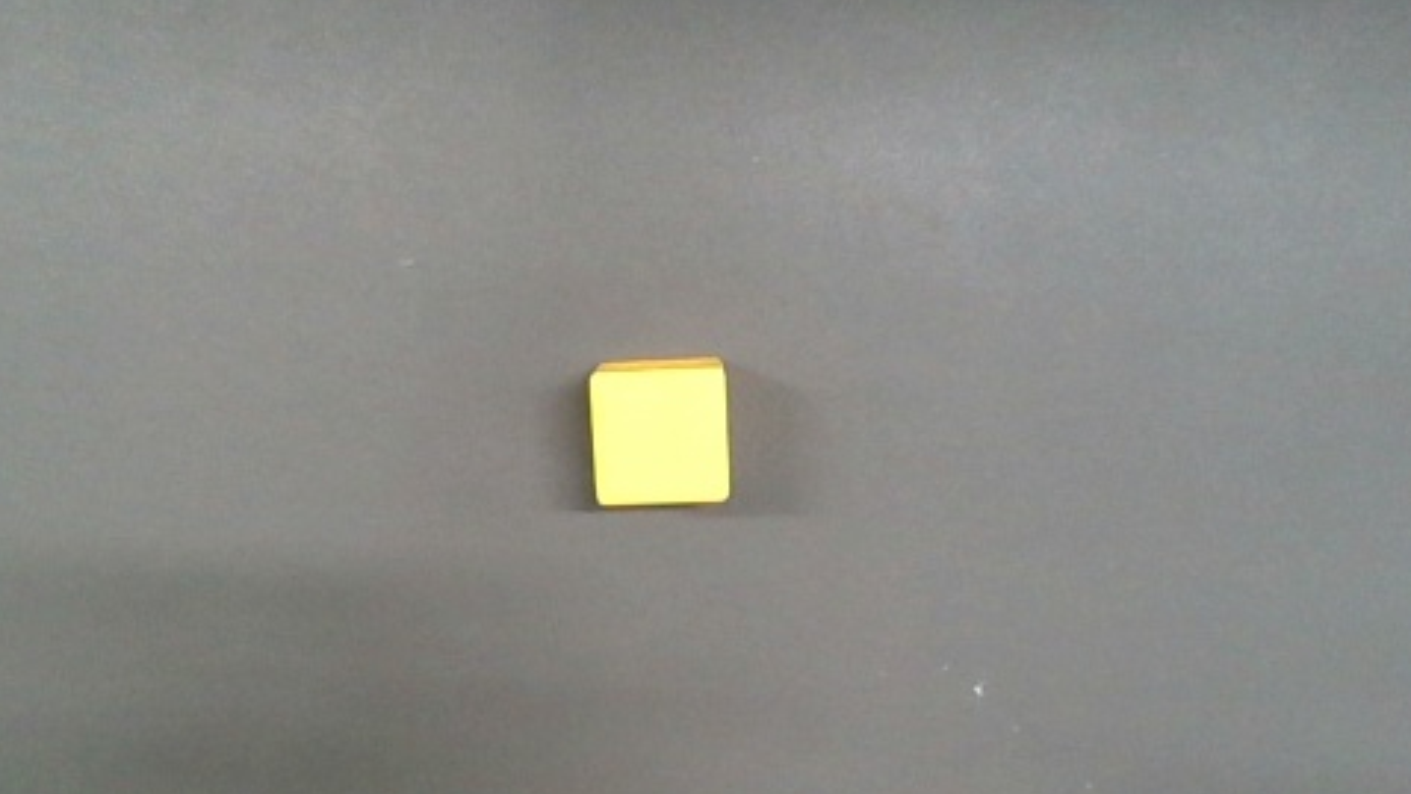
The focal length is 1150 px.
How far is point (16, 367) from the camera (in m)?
0.481
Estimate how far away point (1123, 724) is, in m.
0.490
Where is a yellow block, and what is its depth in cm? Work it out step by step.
Position in the image: (659, 411)
Edge pixels: (657, 362), (663, 504)
Size in pixels = sqrt((663 - 657)**2 + (504 - 362)**2) = 142 px
True size ~ 5.2 cm
Distance = focal length * true size / size in pixels = 1150 * 5.2 / 142 = 42.1 cm
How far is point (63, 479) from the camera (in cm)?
49.1
